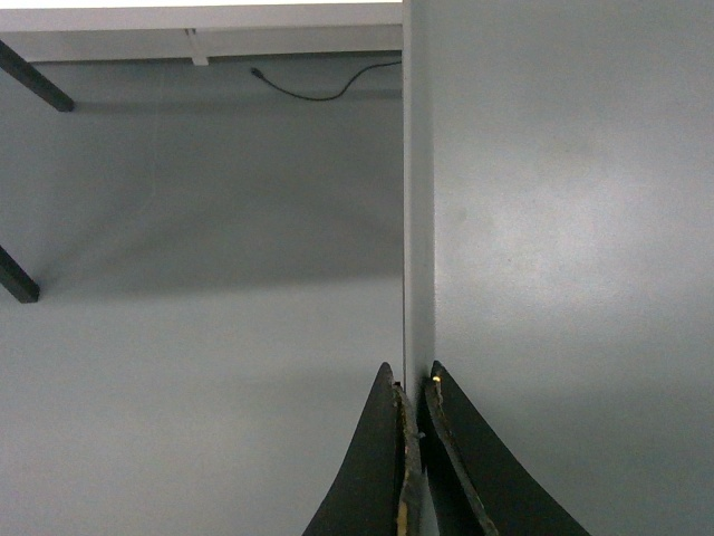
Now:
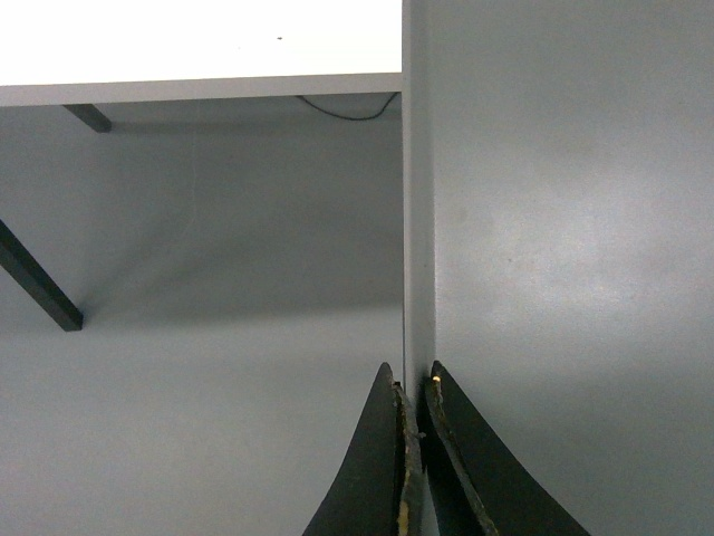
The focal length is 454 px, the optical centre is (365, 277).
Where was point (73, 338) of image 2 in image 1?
[29, 312]
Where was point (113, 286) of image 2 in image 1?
[70, 259]
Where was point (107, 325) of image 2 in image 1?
[63, 296]
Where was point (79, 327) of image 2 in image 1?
[35, 299]
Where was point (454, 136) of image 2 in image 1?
moved
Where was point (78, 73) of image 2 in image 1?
out of view
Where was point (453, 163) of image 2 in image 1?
moved
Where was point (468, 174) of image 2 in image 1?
moved
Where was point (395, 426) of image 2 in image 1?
on the gripper
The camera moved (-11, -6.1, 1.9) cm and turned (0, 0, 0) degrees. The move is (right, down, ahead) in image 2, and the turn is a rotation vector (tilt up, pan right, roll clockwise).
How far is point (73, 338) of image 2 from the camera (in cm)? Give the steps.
In image 1: (29, 312)
Lens distortion: small
Corrected for the turn = (29, 312) rotated by (0, 0, 0) degrees = (29, 312)
Shift in x = 29 - 73 = -44 px
Pixels from centre = 29 - 365 = -336 px
Depth = (focal length * move right - pixels from centre * move ahead) / shift = (454 * (-11) - (-336) * 1.9) / (-44) = (-4994 - (-638.4)) / (-44) = -4355.6 / (-44) = 99.0 cm
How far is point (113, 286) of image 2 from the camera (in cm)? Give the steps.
In image 1: (70, 259)
Lens distortion: small
Corrected for the turn = (70, 259) rotated by (0, 0, 0) degrees = (70, 259)
Shift in x = 70 - 113 = -43 px
Pixels from centre = 70 - 365 = -295 px
Depth = (focal length * move right - pixels from centre * move ahead) / shift = (454 * (-11) - (-295) * 1.9) / (-43) = (-4994 - (-560.5)) / (-43) = -4433.5 / (-43) = 103.1 cm
